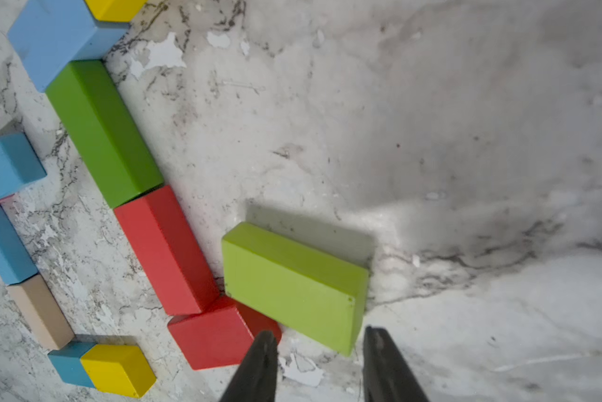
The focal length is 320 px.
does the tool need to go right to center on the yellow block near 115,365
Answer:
Nope
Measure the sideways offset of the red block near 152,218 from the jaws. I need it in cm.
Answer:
7.6 cm to the left
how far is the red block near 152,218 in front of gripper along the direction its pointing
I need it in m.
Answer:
~0.059 m
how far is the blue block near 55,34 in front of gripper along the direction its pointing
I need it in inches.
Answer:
~3.1 in
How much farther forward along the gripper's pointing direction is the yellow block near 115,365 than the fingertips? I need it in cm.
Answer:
~7.7 cm
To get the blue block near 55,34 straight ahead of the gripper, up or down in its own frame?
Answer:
Up
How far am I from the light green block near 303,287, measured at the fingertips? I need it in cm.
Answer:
~2.4 cm
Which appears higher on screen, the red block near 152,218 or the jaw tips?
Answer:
The red block near 152,218
